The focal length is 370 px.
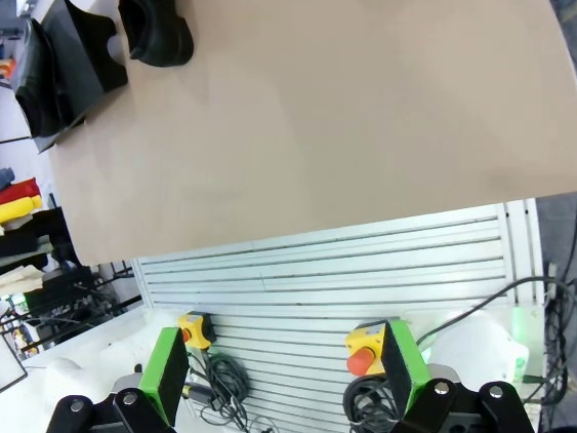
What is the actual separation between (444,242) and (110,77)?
65.2 centimetres

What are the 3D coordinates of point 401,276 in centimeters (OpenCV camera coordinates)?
(18.5, 9.7, 58.3)

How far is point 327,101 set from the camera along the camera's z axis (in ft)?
1.428

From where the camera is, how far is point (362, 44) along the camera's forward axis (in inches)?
15.40

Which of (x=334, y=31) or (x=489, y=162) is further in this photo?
(x=334, y=31)

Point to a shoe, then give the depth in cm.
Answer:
(152, 20), 45.8 cm

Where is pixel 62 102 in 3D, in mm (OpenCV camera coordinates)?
(-482, -248, 664)

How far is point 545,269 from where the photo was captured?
40.26 inches

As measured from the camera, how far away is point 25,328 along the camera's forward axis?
8.549 feet

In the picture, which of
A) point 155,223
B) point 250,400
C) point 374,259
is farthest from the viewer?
point 250,400

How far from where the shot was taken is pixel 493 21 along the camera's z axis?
302 millimetres

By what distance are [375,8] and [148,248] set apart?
2.030 feet

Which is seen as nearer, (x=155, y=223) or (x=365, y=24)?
(x=365, y=24)

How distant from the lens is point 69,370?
73.3cm

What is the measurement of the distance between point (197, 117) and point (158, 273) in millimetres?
582

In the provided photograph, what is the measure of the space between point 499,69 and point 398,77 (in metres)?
0.114

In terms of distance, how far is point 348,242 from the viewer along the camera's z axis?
24.62 inches

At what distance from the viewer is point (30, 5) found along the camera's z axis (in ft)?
9.603
